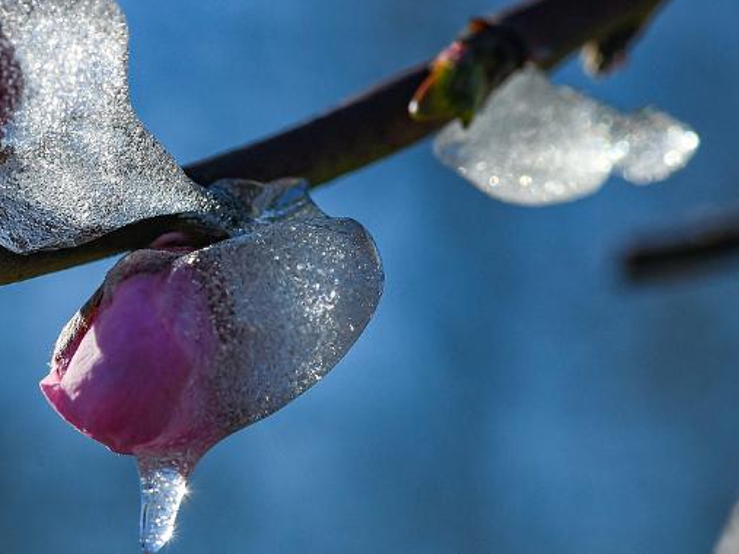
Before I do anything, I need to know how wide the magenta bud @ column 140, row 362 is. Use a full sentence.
To grasp the magenta bud @ column 140, row 362, the gripper must open about 1.3 cm.
